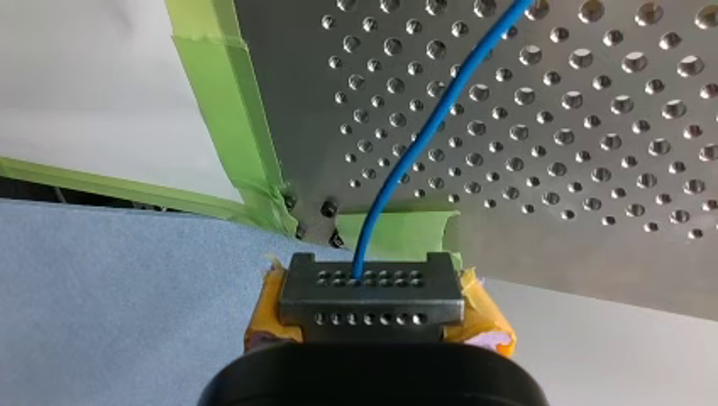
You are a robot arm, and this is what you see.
The distance between the camera and the point at (158, 298) comes out to 468 mm.
Along the camera's viewing axis, the point at (34, 379) is 575 mm out.
Of the pair the point at (647, 379) and the point at (510, 139), the one farther out is the point at (647, 379).
The Euclidean distance from the point at (525, 46) to the point at (158, 298) measures 387 mm.
Of the point at (566, 283) and the point at (525, 46), nearest the camera position is the point at (525, 46).
